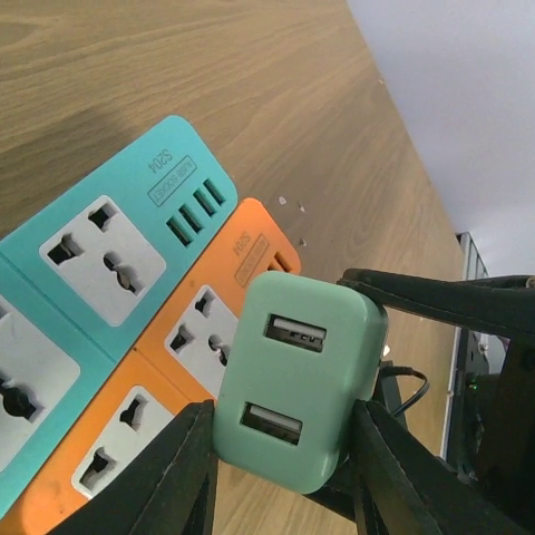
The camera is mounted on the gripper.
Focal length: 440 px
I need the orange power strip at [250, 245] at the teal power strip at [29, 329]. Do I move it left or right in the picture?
left
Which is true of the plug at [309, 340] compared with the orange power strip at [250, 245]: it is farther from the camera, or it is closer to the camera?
closer
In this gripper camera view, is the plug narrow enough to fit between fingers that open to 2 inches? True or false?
true
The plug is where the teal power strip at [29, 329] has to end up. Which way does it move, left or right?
right
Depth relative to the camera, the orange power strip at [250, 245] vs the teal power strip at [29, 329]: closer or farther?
farther
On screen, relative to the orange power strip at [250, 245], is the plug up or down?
down
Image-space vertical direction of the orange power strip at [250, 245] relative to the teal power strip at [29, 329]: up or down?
up
